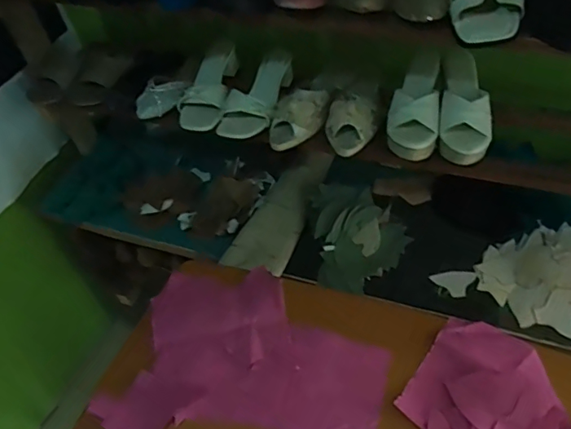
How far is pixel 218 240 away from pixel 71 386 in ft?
2.445

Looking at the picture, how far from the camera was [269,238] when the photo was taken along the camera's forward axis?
3.471 ft

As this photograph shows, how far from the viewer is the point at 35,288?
1177 mm

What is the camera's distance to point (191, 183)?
121.3 centimetres

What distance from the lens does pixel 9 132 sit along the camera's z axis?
1.133m

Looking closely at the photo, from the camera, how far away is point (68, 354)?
4.628 feet

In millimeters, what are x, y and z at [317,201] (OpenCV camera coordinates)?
(64, -27, 1033)

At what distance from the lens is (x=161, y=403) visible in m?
0.756

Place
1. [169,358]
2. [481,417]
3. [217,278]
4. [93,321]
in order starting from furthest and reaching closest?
[93,321] → [217,278] → [169,358] → [481,417]

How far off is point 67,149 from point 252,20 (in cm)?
76.2

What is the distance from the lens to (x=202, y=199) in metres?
1.173

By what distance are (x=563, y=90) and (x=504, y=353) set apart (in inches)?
18.55

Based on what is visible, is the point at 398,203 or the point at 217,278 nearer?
the point at 217,278

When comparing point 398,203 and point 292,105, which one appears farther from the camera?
point 398,203

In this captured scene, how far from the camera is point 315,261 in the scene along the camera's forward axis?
100.1 centimetres

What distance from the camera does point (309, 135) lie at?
0.888m

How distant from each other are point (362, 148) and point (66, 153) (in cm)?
79.6

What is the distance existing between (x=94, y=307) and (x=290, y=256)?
67.0 centimetres

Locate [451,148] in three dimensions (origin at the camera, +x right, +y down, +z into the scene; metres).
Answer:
(0.266, -0.106, 0.825)

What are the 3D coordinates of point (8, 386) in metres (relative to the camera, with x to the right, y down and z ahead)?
(-0.690, 0.427, 1.285)

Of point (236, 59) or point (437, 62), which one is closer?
point (437, 62)

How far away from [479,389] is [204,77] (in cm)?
71.8

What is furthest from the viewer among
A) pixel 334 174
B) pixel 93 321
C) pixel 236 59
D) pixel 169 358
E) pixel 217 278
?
pixel 93 321
